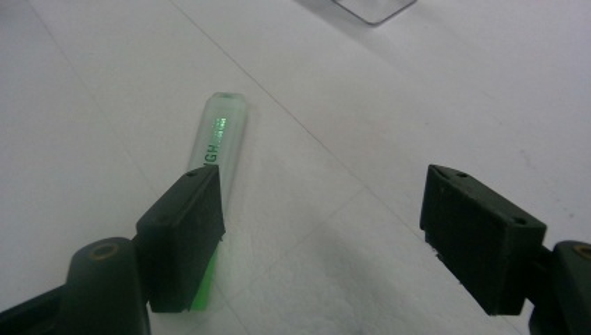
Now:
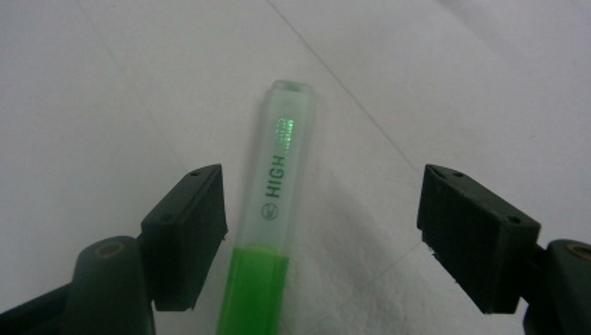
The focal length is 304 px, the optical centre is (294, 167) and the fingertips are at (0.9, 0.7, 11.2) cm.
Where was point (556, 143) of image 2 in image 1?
[447, 127]
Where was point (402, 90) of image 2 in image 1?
[319, 96]
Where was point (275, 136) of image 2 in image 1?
[210, 130]
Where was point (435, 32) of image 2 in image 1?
[346, 56]
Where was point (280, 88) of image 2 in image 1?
[217, 96]
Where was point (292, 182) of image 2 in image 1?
[224, 165]
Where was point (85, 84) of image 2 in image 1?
[61, 109]
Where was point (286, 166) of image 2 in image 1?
[219, 152]
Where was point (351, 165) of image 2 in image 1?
[279, 154]
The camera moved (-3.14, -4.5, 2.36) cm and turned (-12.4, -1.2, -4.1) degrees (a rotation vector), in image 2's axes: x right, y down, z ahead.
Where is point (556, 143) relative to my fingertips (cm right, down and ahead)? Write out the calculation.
Match in image 1: (447, 127)
Lens distortion: small
Corrected for the turn = (447, 127) rotated by (12.4, 1.2, 4.1) degrees = (468, 68)
Parallax in x = 468 − 556 = -88 px
Pixels from centre = 468 − 294 = 174 px
Depth = (focal length × move right − pixels from centre × move ahead) / parallax = (304 × (-3.14) − 174 × 2.36) / (-88) = (-954.56 − 410.64) / (-88) = -1365.2 / (-88) = 15.5 cm
Right of the camera ≈ 13.5 cm
Down from the camera ≈ -1.2 cm
From the fingertips = (right, down, depth) − fingertips = (13.5, -1.2, 15.5) − (0.9, 0.7, 11.2) = (12.6, -1.9, 4.3) cm
Is that point where the fingertips would close? no
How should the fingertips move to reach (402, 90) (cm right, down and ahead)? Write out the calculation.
Match in image 1: (319, 96)
Lens distortion: small
Corrected for the turn = (319, 96) rotated by (12.4, 1.2, 4.1) degrees = (336, 24)
Parallax in x = 336 − 402 = -66 px
Pixels from centre = 336 − 294 = 42 px
Depth = (focal length × move right − pixels from centre × move ahead) / parallax = (304 × (-3.14) − 42 × 2.36) / (-66) = (-954.56 − 99.12) / (-66) = -1053.68 / (-66) = 16.0 cm
Right of the camera = (x − centre x) × depth / focal length = (402 − 294) × 16.0 / 304 = 5.7 cm
Down from the camera = (y − centre y) × depth / focal length = (90 − 167) × 16.0 / 304 = -4.1 cm
From the fingertips = (right, down, depth) − fingertips = (5.7, -4.1, 16.0) − (0.9, 0.7, 11.2) = (4.8, -4.8, 4.8) cm
Is that point where the fingertips would close? no
